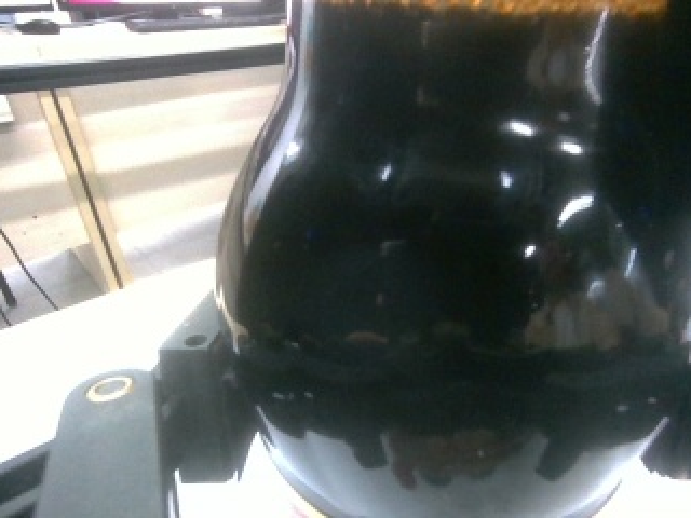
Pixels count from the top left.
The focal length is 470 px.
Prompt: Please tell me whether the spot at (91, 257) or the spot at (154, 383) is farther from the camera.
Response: the spot at (91, 257)

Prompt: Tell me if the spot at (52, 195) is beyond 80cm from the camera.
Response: yes

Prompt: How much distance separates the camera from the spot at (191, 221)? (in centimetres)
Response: approx. 151.3cm

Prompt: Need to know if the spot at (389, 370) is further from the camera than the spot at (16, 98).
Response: no

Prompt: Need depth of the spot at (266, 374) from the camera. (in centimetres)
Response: approx. 7.1cm

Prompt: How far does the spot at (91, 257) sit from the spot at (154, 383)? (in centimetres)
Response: approx. 154.4cm

